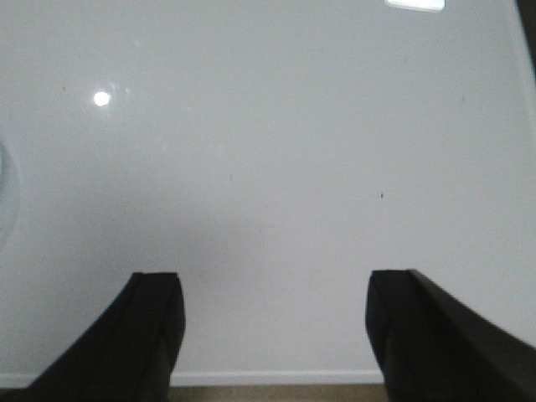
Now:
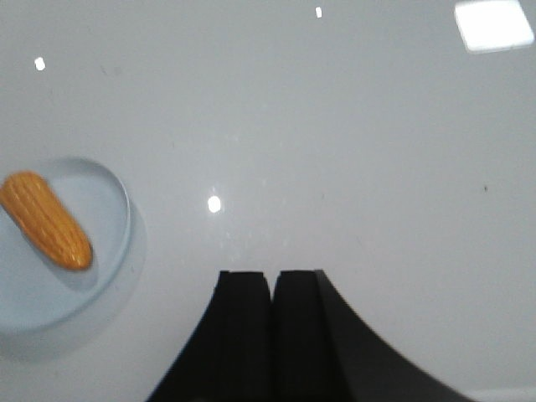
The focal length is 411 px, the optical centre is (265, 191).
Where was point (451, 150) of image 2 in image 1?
[360, 156]
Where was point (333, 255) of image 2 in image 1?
[233, 248]
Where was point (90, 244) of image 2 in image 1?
out of view
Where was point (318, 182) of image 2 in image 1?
[230, 167]
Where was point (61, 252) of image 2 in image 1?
out of view
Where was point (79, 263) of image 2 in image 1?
out of view
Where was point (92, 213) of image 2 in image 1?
out of view
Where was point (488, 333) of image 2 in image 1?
[355, 338]
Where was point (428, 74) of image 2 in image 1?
[356, 67]
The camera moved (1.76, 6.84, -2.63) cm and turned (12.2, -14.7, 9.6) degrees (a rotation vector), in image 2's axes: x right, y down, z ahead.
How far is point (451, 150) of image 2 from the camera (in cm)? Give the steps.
In image 1: (360, 156)
Lens distortion: small
Corrected for the turn = (360, 156) rotated by (-12.2, 14.7, -9.6) degrees = (480, 218)
Parallax in y = 218 - 150 = 68 px
Pixels from centre = 218 - 191 = 27 px
Depth = (focal length × move down - pixels from centre × move ahead) / parallax = (411 × 6.84 - 27 × (-2.63)) / 68 = (2811.24 - (-71.01)) / 68 = 2882.25 / 68 = 42.4 cm
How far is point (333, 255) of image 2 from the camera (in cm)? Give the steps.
In image 1: (233, 248)
Lens distortion: small
Corrected for the turn = (233, 248) rotated by (-12.2, 14.7, -9.6) degrees = (359, 339)
Parallax in y = 339 - 255 = 84 px
Pixels from centre = 339 - 191 = 148 px
Depth = (focal length × move down - pixels from centre × move ahead) / parallax = (411 × 6.84 - 148 × (-2.63)) / 84 = (2811.24 - (-389.24)) / 84 = 3200.48 / 84 = 38.1 cm
